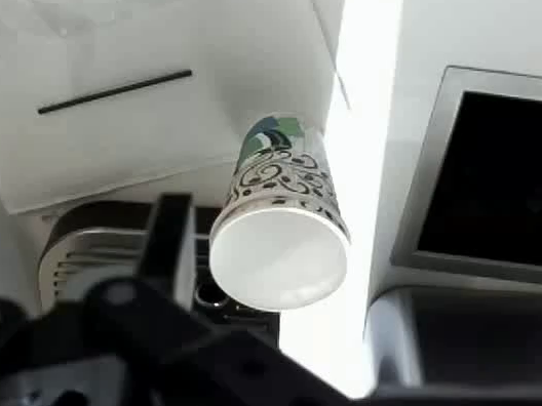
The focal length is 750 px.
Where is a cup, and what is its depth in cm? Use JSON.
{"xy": [277, 256], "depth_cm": 44.2}
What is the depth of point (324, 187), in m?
0.472
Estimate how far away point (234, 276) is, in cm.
44.7
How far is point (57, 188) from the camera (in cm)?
59.7
